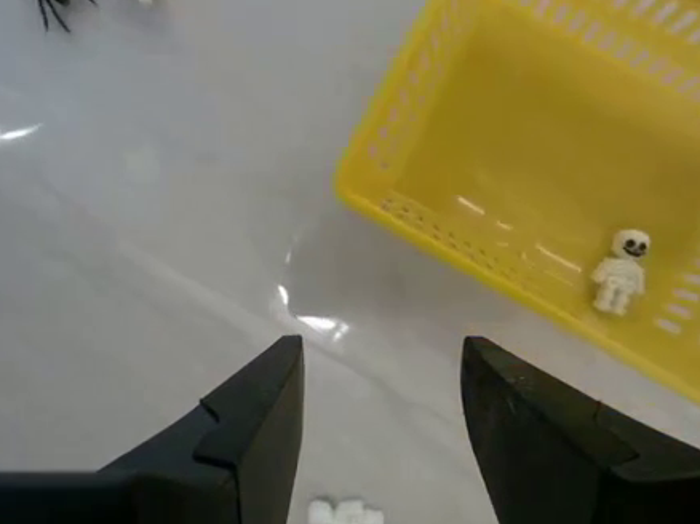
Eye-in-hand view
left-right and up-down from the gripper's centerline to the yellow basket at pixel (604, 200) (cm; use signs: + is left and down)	(-10, -1)
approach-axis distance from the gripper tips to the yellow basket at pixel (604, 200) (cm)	12
